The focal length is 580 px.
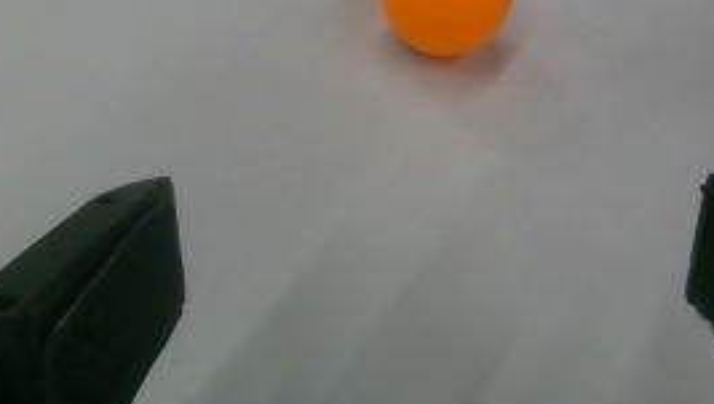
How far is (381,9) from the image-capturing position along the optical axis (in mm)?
194

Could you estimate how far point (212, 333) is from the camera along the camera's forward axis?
0.132 metres

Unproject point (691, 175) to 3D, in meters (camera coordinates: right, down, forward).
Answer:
(0.096, -0.008, 0.162)

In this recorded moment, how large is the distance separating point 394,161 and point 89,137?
0.274 ft

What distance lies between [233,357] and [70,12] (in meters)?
0.129

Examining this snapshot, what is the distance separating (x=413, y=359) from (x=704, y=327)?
0.234 feet

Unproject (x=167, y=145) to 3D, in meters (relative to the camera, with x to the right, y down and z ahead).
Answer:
(-0.052, -0.015, 0.159)

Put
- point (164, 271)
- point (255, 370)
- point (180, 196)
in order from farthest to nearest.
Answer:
point (180, 196)
point (255, 370)
point (164, 271)

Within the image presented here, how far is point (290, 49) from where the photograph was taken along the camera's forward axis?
0.598 feet

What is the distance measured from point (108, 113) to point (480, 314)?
115 millimetres

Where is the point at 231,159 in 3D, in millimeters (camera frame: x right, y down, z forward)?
(-34, -12, 158)

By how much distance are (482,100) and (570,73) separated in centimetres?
3.3

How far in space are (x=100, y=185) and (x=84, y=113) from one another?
0.086ft

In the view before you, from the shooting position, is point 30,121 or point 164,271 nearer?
point 164,271

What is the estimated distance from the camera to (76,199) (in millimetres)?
149

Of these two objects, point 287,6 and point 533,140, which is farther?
point 287,6

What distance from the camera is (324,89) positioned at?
17.3 centimetres

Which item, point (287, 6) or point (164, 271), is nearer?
point (164, 271)

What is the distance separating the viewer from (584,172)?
0.161 metres

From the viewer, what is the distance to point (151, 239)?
77 mm

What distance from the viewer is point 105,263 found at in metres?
0.067

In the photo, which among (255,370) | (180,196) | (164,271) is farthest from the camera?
(180,196)

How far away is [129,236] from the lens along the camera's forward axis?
0.236ft
